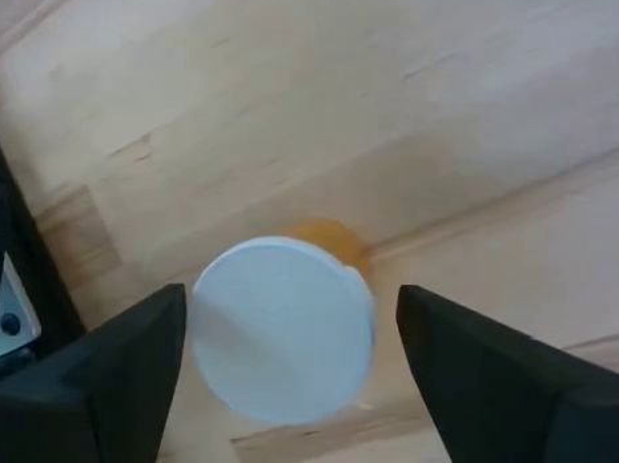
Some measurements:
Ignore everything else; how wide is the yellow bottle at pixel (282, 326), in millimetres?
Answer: 43
